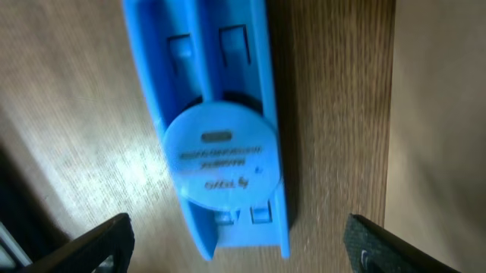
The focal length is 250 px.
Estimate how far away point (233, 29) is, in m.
0.101
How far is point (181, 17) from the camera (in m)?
0.101
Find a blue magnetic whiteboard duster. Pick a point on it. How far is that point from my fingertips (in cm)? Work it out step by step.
Where the fingertips would meet: pixel (240, 225), depth: about 9.5 cm
Blue magnetic whiteboard duster: pixel (200, 39), depth: about 9.1 cm
Ahead = object depth - fingertip depth = 9.1 - 9.5 = -0.4 cm
Right of the fingertips: about -1.5 cm
Down from the fingertips: about -7.1 cm
Distance = sqrt(ahead^2 + right^2 + down^2) = sqrt((-0.4)^2 + (-1.5)^2 + (-7.1)^2) = 7.3 cm
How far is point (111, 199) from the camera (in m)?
0.158
